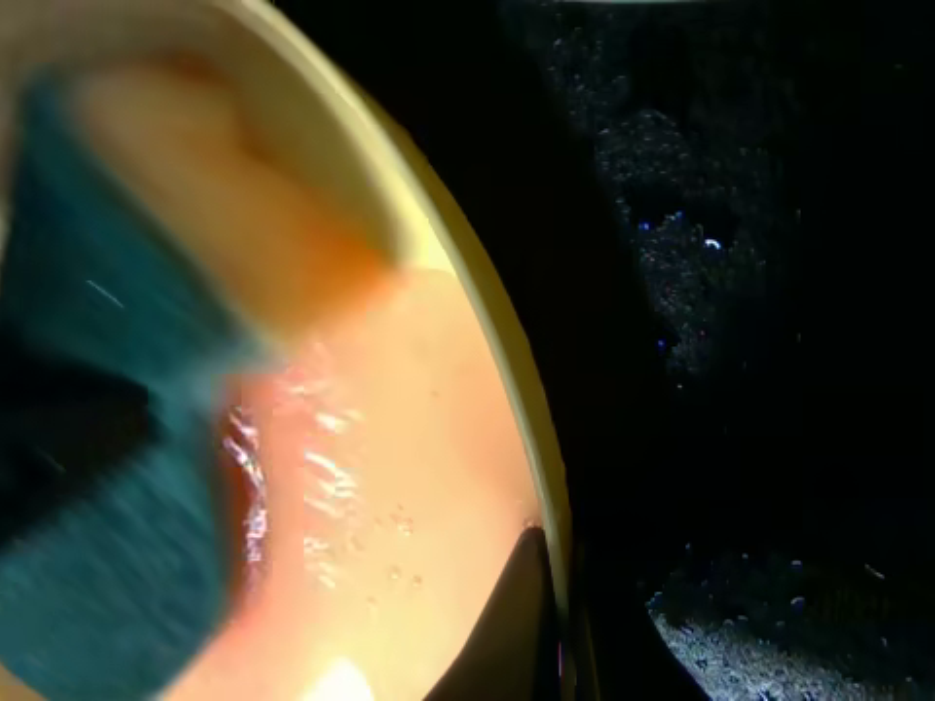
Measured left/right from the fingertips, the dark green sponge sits 93mm to the left.
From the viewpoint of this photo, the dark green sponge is 132mm away.
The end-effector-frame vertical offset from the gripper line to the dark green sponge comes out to 31mm down.
